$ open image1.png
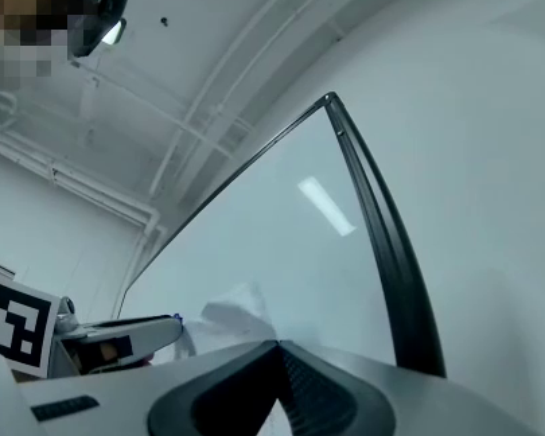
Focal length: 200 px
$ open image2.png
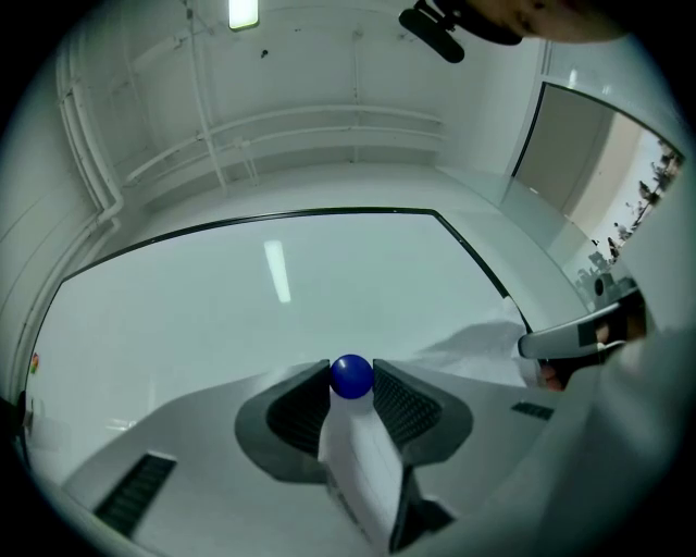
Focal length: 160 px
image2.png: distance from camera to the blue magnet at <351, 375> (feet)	0.3
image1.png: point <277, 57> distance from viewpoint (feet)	4.7
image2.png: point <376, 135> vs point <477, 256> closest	point <477, 256>
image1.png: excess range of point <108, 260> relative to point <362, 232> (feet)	5.5
